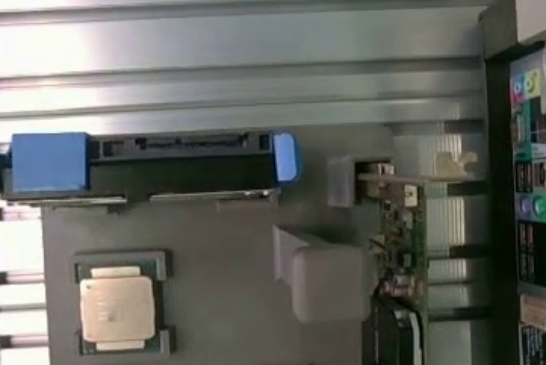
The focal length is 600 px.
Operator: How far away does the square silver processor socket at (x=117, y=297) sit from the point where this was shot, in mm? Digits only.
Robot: 351
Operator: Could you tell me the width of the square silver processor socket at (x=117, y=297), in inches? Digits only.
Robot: 1.7
